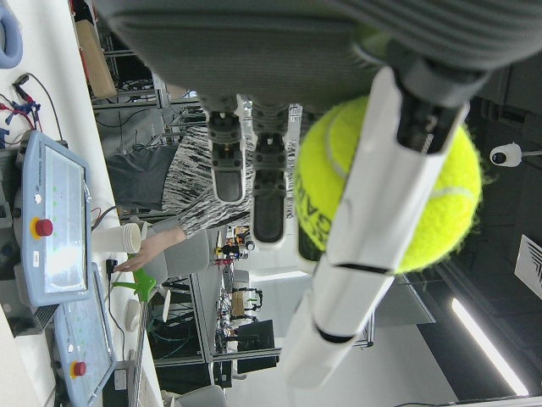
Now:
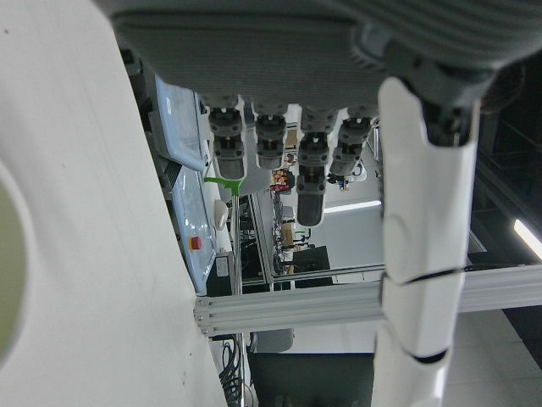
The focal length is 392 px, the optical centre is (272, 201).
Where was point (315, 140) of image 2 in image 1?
moved
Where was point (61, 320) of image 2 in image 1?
out of view
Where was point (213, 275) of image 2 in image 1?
[110, 390]
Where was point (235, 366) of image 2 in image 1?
out of view
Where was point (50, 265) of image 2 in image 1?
out of view
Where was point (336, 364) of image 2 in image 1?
out of view
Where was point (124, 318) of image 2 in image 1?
out of view
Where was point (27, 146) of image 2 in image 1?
out of view
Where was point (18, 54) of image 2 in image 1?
out of view
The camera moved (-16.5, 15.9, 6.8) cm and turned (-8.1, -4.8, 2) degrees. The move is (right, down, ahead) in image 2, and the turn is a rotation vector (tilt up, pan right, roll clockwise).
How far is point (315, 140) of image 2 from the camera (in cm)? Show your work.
Same point in image 1: it moved, so can't triangulate
Estimated depth ≈ 20.2 cm
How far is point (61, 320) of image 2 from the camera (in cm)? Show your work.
Same point in image 1: out of view, so can't triangulate
Estimated depth ≈ 31.8 cm
